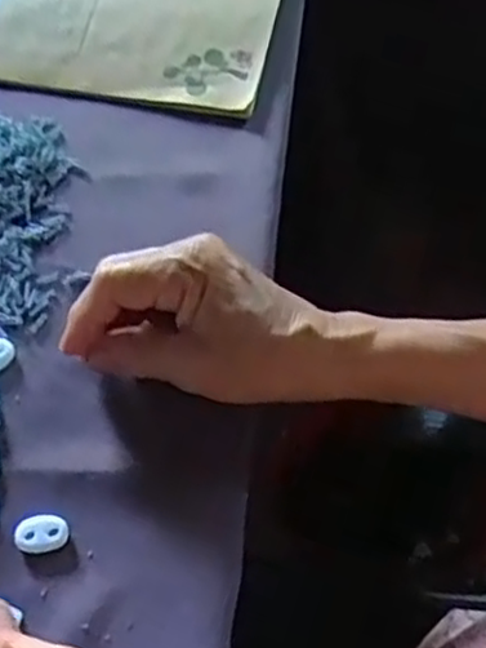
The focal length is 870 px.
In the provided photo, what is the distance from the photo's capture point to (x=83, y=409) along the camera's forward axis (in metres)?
0.406

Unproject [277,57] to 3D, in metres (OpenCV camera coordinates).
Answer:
(0.021, -0.158, 0.538)

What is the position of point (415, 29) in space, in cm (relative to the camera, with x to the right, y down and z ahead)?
(12.8, -21.7, 67.1)

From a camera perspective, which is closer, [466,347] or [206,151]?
[466,347]

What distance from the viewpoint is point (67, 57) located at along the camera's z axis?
0.531 m

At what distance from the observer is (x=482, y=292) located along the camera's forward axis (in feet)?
3.089

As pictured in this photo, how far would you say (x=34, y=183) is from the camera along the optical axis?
0.477 m

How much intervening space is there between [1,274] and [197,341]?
0.425ft

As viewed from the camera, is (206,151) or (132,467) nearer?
(132,467)

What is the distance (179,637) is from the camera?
0.342 metres

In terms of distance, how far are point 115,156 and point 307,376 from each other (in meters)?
0.191

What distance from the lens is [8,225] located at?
46.2 centimetres

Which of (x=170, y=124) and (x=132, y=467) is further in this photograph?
(x=170, y=124)

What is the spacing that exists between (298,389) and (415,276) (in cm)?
58.6

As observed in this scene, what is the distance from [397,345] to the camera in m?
0.372

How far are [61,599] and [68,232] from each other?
0.197 m

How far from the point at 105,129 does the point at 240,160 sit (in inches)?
3.15

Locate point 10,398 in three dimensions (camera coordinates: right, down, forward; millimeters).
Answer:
(-110, 36, 408)

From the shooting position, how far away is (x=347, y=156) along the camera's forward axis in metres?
0.819

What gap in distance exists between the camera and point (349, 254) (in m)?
0.932

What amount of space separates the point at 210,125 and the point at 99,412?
0.621 feet
